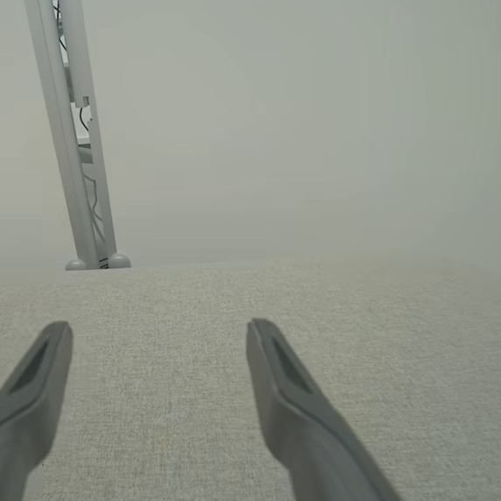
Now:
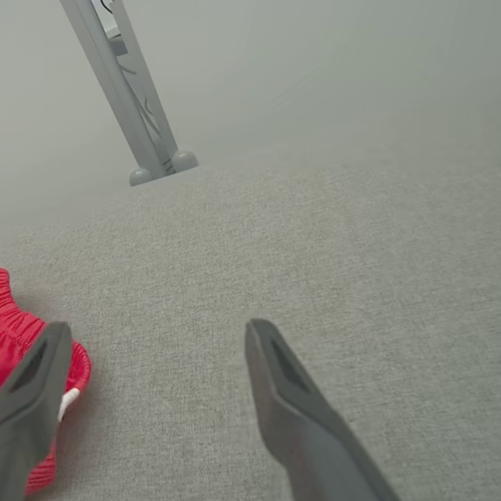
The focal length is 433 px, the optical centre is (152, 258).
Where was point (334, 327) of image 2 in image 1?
[242, 406]
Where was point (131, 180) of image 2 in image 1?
[68, 268]
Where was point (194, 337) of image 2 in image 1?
[124, 399]
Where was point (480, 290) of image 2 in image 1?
[351, 395]
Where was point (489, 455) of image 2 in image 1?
out of view
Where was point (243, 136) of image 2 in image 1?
[173, 254]
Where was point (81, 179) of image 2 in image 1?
[16, 257]
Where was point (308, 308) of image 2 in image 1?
[223, 389]
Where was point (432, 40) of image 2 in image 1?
[331, 217]
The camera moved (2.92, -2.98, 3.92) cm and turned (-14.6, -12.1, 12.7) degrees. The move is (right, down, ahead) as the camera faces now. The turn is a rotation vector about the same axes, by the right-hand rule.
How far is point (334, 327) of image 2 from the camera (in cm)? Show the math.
Same point in image 1: (242, 406)
Lens distortion: small
With the camera's turn undone = (242, 406) rotated by (14.6, 12.1, -12.7) degrees = (356, 263)
Parallax in y = 263 - 327 = -64 px
Pixels from centre = 263 - 258 = 5 px
Depth = (focal length * move down - pixels from centre * move ahead) / parallax = (433 * (-2.98) - 5 * 3.92) / (-64) = (-1290.34 - 19.6) / (-64) = -1309.94 / (-64) = 20.5 cm
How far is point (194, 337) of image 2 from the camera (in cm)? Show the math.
Same point in image 1: (124, 399)
Lens distortion: small
With the camera's turn undone = (124, 399) rotated by (14.6, 12.1, -12.7) degrees = (234, 278)
Parallax in y = 278 - 337 = -59 px
Pixels from centre = 278 - 258 = 20 px
Depth = (focal length * move down - pixels from centre * move ahead) / parallax = (433 * (-2.98) - 20 * 3.92) / (-59) = (-1290.34 - 78.4) / (-59) = -1368.74 / (-59) = 23.2 cm
